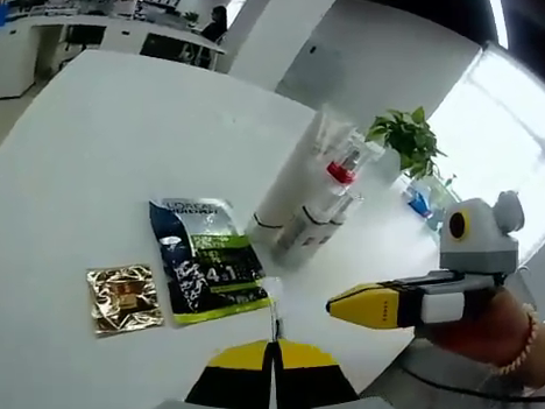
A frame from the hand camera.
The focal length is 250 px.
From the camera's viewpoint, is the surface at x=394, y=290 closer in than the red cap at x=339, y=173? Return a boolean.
True
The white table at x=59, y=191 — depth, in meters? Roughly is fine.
0.21
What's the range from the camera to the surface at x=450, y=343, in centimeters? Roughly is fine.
15
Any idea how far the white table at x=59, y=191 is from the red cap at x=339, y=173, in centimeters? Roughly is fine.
33
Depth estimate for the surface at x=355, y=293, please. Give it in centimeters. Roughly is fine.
15
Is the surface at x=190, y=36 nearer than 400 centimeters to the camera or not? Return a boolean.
True
